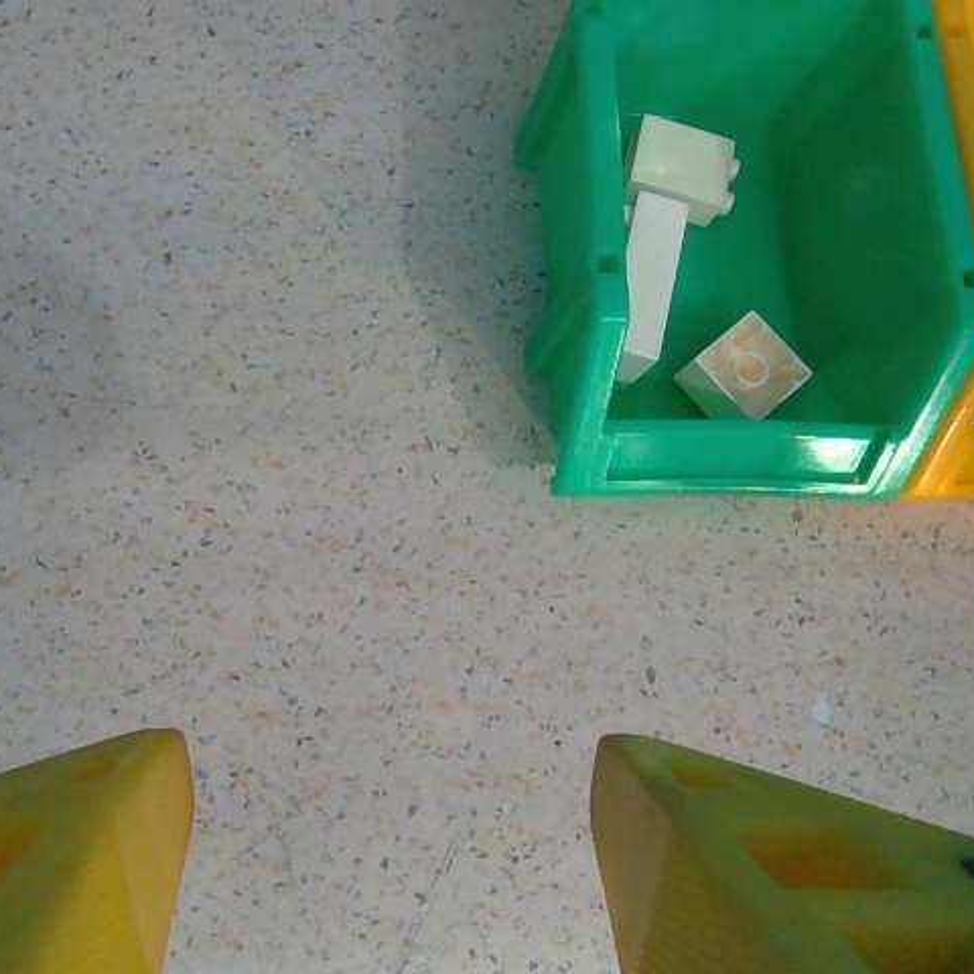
Which side of the image centre is crowded by the white lego located at <747, 374>, left or right?
A. right
B. left

A. right

From the wrist camera's view, if the gripper slides right, is it moving toward or away from the white lego located at <747, 374>?
A. toward
B. away from

A. toward

Does the right half of the photo contain less or more of the yellow bin located at <972, 461> than the left half?
A. less
B. more

B. more

